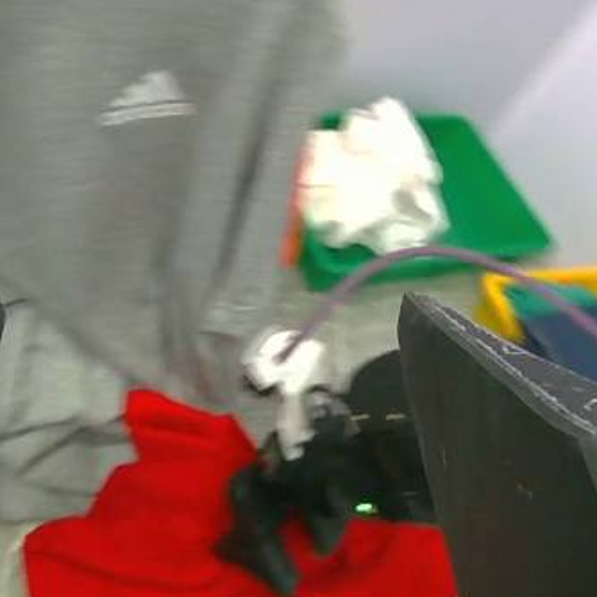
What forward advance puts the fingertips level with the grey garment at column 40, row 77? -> 23.6 centimeters
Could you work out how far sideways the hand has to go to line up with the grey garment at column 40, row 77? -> 10.4 centimeters to the left
